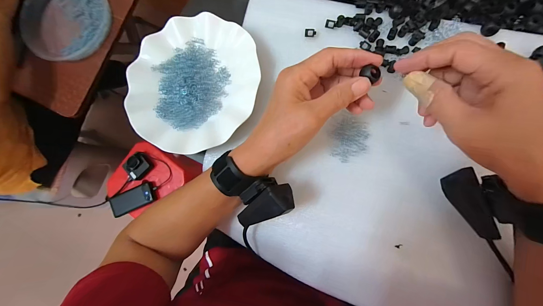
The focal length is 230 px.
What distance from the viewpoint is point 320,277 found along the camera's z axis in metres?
0.300

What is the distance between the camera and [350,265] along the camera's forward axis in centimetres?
28.6

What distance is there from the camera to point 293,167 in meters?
0.291

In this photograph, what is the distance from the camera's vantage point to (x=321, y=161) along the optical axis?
0.292m

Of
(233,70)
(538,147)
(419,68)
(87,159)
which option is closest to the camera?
(538,147)

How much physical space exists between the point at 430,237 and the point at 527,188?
0.114m

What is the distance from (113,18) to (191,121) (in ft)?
1.750

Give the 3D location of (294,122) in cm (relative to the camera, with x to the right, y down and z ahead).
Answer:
(2.0, -2.7, 21.0)

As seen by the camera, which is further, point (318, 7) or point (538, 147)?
point (318, 7)

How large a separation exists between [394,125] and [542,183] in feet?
0.457

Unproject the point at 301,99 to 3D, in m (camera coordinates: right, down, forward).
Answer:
(0.027, -0.048, 0.212)

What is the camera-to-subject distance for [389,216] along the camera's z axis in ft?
0.909

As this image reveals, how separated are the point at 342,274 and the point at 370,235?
0.062m

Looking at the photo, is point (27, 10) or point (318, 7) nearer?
point (318, 7)

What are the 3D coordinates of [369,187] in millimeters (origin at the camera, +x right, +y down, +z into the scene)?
(118, 42, 283)

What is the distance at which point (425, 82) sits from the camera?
0.198 meters

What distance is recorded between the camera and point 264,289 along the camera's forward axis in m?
0.384

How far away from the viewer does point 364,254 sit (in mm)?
281

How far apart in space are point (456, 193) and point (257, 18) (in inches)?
12.45

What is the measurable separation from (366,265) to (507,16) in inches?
13.96

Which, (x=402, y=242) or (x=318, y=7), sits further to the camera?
(x=318, y=7)

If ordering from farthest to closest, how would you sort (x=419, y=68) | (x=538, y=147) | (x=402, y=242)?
(x=402, y=242) > (x=419, y=68) > (x=538, y=147)

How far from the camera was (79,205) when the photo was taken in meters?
0.983
